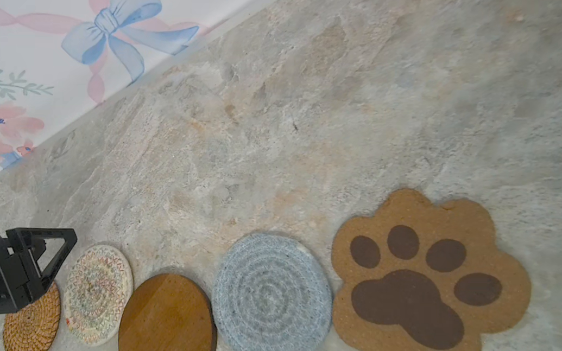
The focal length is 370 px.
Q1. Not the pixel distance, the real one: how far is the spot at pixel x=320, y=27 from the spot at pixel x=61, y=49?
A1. 12.6 inches

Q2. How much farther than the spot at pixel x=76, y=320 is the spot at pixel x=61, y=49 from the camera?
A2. 2.7 inches

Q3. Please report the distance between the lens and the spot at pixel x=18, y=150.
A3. 21.1 inches

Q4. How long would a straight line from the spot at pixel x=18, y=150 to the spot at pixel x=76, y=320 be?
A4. 13.3 inches

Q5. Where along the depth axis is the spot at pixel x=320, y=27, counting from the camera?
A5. 16.0 inches

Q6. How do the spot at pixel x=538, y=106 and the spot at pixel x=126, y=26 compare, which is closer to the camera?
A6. the spot at pixel x=538, y=106

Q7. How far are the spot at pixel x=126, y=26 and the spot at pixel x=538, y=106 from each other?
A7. 16.1 inches

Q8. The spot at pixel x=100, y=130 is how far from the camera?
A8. 18.6 inches

